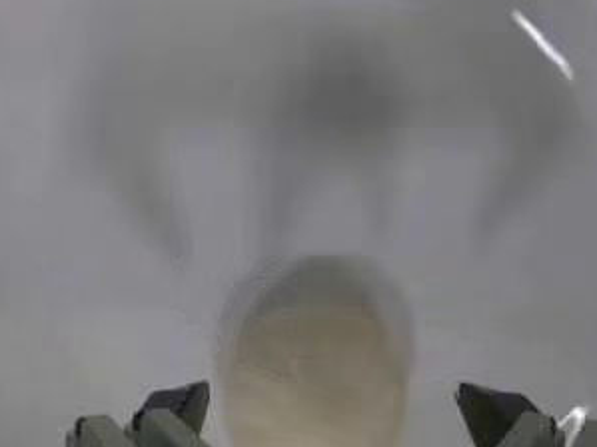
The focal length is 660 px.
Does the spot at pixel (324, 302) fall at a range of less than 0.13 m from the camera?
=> No
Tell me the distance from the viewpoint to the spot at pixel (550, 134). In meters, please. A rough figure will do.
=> 0.30 m
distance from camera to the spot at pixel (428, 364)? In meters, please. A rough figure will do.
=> 0.30 m
